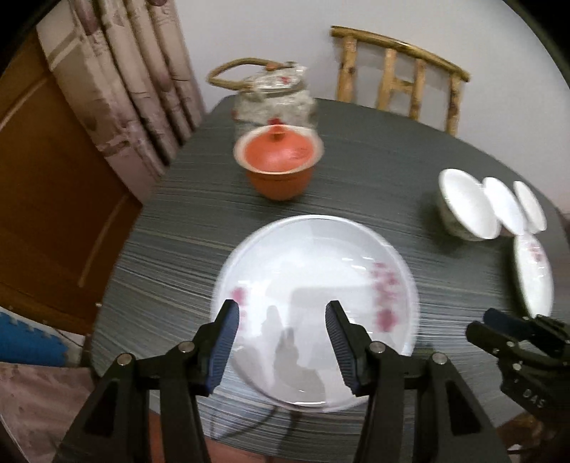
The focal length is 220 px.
spatial distance the stacked plates near (x=315, y=306) to the spot at pixel (x=425, y=251)	6 inches
the spot at pixel (x=425, y=251) depth	9 inches
the spot at pixel (x=239, y=71)–the spot at pixel (x=154, y=172) distance	18 inches
the stacked plates near (x=315, y=306) observed depth	8 inches
range to the spot at pixel (x=367, y=290)	8 inches
